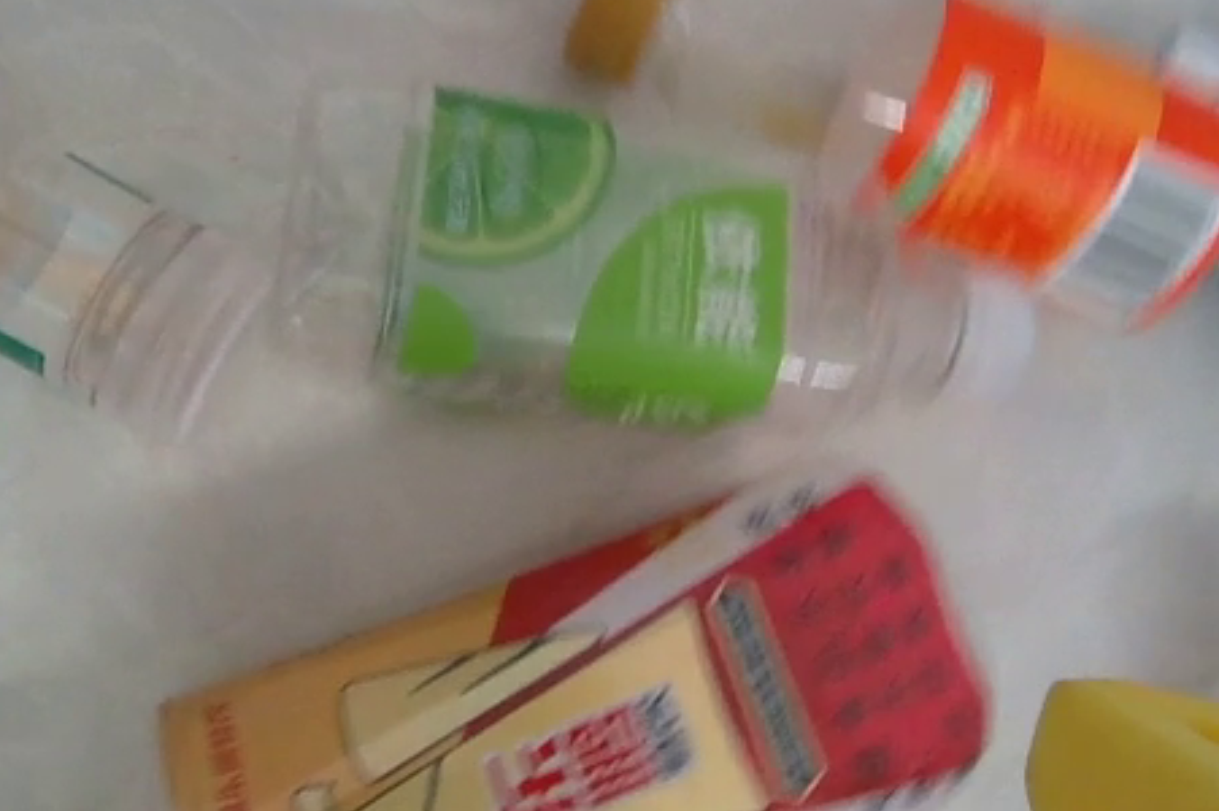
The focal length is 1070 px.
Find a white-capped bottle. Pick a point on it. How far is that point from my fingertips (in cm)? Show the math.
Where the fingertips would meet: at (499, 740), depth ≈ 9.3 cm
White-capped bottle: at (490, 252), depth ≈ 19.3 cm
Forward = object depth - fingertip depth = 19.3 - 9.3 = 10.0 cm
Right of the fingertips ≈ -0.1 cm
Down from the fingertips ≈ -5.1 cm
Distance = √(forward² + right² + down²) = √(10.0² + (-0.1)² + (-5.1)²) = 11.2 cm
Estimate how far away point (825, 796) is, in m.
0.175
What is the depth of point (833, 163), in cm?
23.7
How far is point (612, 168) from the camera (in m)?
0.201
